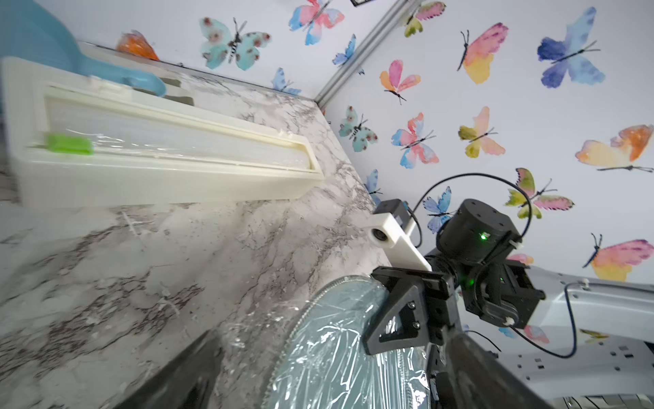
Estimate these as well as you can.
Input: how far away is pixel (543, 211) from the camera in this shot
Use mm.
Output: 581mm from the camera.
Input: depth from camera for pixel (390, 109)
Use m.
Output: Its depth is about 0.722m.
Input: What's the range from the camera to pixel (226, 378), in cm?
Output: The camera is 21.0cm from pixel (226, 378).
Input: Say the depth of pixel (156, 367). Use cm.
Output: That's 21.3cm.
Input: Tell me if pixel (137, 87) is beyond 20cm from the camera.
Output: Yep.
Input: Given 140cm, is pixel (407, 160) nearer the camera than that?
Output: Yep.
